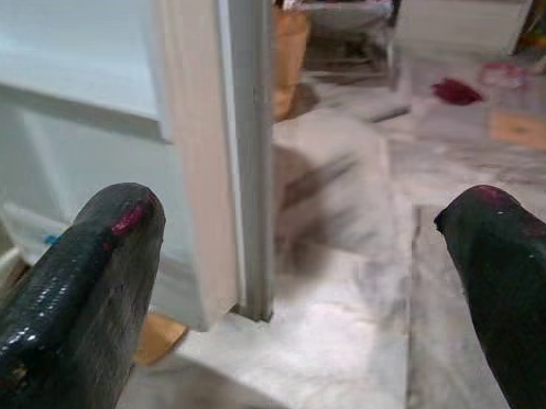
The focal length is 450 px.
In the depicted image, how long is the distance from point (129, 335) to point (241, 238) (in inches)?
21.65

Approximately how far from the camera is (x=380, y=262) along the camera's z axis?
3.792 feet

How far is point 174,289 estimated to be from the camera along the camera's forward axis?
649 millimetres

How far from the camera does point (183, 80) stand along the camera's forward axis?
415 mm

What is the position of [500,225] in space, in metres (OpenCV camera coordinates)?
(0.042, 0.004, 0.082)

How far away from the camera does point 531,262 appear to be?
7.3 centimetres

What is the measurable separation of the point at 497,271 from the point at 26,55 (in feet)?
1.845

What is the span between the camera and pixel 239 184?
0.555 m

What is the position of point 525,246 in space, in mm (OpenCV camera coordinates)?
(42, 7, 74)

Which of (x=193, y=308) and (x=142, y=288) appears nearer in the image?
(x=142, y=288)

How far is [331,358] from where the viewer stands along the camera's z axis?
3.129 ft

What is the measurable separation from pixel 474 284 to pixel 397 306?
1.023m

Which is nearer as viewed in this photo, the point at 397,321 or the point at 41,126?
the point at 41,126

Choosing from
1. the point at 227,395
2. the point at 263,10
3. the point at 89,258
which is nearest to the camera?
the point at 89,258

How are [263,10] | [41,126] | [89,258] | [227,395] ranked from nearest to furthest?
[89,258] < [263,10] < [41,126] < [227,395]

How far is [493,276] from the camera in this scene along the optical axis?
83mm

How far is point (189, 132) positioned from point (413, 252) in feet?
2.889

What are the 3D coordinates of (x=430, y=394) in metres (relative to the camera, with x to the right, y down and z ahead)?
(0.314, 0.377, 0.905)

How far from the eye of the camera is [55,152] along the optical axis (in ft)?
2.053

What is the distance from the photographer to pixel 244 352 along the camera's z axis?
3.154 ft

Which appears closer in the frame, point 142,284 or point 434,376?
point 142,284

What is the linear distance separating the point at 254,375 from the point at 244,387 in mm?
31

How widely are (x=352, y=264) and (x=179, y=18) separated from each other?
2.880ft
